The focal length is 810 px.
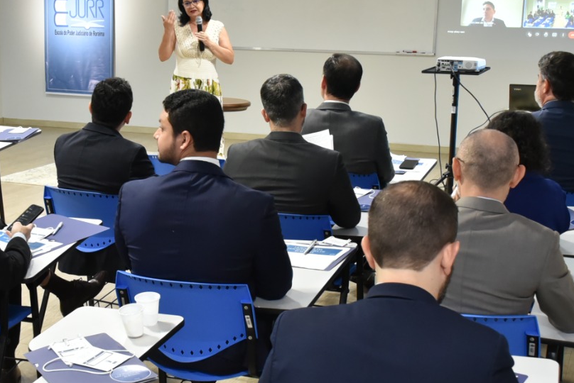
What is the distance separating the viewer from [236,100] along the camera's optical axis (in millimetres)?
8447

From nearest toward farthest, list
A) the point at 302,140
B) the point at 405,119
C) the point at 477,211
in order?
1. the point at 477,211
2. the point at 302,140
3. the point at 405,119

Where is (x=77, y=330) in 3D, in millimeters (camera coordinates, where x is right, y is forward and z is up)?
(-618, 2348, -411)

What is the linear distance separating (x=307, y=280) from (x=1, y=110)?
9.14m

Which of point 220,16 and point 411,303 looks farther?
point 220,16

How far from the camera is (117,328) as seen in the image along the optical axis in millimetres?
2380

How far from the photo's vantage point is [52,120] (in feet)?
35.3

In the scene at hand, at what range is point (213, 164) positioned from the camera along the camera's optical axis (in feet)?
8.97

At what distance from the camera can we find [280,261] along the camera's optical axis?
8.77 feet

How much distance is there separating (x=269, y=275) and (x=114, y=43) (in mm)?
8205

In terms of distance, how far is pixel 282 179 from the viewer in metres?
3.62

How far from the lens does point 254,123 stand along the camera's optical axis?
396 inches

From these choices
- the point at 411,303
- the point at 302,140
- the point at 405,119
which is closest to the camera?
the point at 411,303

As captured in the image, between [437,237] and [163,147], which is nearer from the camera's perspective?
[437,237]

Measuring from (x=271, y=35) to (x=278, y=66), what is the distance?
1.20 feet

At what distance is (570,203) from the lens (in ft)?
14.5

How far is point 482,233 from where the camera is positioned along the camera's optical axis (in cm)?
252

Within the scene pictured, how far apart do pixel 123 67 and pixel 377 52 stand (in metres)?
3.28

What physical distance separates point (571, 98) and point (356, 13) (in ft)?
16.6

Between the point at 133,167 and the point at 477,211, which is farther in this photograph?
the point at 133,167

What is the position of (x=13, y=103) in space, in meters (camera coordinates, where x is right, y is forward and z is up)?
(-3.75, 10.92, 1.21)

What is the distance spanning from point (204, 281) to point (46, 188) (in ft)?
5.33

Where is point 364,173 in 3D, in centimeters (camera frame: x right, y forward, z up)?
(42, 449, 10)
